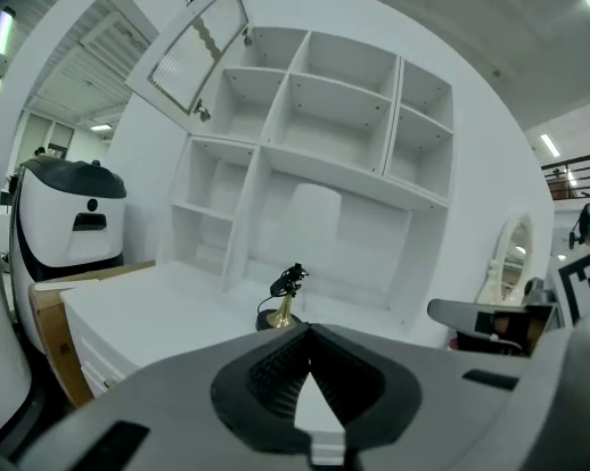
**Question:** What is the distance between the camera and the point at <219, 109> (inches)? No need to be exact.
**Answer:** 23 inches.

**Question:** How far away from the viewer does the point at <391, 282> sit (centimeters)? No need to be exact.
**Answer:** 70 centimeters.

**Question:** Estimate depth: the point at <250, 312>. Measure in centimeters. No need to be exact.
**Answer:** 47 centimeters.

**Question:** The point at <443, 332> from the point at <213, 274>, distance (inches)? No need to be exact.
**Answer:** 44 inches.

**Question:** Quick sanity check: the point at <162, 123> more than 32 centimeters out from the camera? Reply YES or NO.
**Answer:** YES.

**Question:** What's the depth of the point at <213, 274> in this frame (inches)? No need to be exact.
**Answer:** 25 inches.

